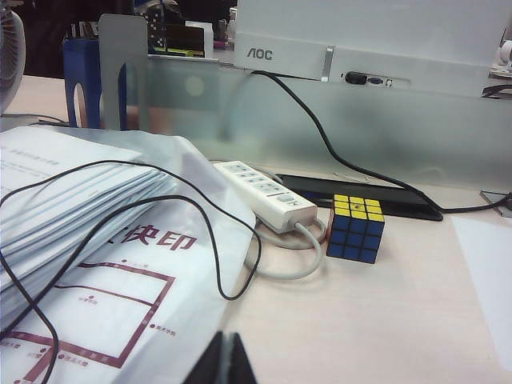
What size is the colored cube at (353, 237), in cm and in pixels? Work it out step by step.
True size ~ 7.9 cm
Endpoints: (350, 259), (361, 198)
Size in pixels = sqrt((361 - 350)**2 + (259 - 198)**2) = 62 px
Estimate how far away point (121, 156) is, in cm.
43.9
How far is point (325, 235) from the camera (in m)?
0.469
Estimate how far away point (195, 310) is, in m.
0.310
